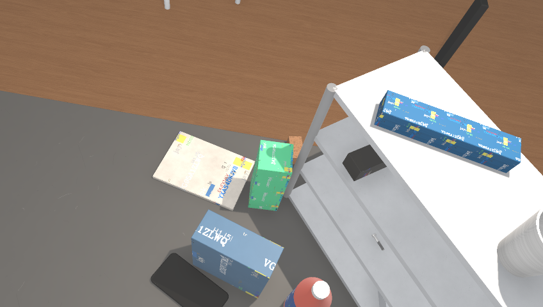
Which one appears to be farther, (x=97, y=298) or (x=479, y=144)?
(x=97, y=298)

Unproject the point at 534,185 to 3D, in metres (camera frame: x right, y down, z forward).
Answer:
(0.393, 0.047, 0.623)

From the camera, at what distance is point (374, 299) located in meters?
0.91

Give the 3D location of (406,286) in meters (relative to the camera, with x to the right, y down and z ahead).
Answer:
(0.258, 0.254, 0.796)

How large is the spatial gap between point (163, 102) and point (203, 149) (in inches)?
37.40

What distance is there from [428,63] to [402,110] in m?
0.16

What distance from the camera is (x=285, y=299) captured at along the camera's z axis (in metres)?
0.89

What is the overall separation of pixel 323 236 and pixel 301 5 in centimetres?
173.4

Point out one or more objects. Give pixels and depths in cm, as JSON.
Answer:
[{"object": "box", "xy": [270, 174], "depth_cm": 83.4}, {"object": "book", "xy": [204, 170], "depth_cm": 100.8}]

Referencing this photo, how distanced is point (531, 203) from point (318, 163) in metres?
0.41

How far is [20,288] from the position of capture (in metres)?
0.83

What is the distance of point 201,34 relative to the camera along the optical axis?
2.14 m

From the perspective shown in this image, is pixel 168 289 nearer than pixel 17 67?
Yes

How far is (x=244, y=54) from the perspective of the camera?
2114 mm

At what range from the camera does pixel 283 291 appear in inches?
35.55

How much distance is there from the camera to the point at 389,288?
0.79 m

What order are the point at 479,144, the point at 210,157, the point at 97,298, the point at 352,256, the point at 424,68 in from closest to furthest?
the point at 479,144, the point at 424,68, the point at 97,298, the point at 352,256, the point at 210,157

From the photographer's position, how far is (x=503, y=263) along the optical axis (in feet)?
1.79
